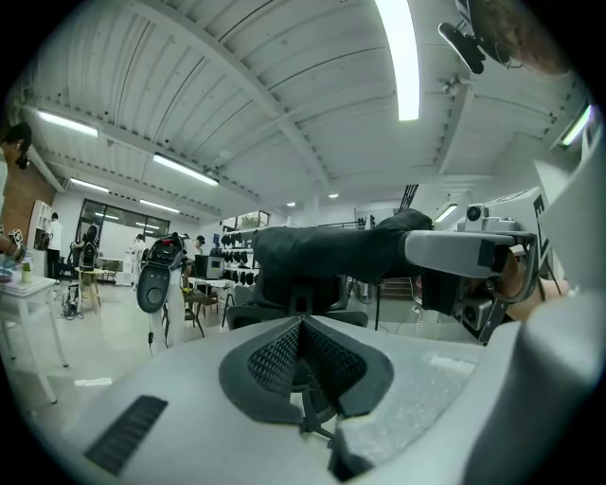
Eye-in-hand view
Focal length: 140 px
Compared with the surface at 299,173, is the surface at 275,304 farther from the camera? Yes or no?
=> no
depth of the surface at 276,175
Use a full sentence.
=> The surface at 276,175 lies at roughly 9.0 feet from the camera.
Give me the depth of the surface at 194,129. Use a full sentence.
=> Looking through the camera, the surface at 194,129 is about 4.7 feet away.
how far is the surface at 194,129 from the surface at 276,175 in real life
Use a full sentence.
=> Measured point to point, the surface at 276,175 and the surface at 194,129 are 5.5 feet apart.
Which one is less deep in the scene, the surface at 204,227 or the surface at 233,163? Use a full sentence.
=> Of the surface at 233,163 and the surface at 204,227, the one nearer the lens is the surface at 233,163.
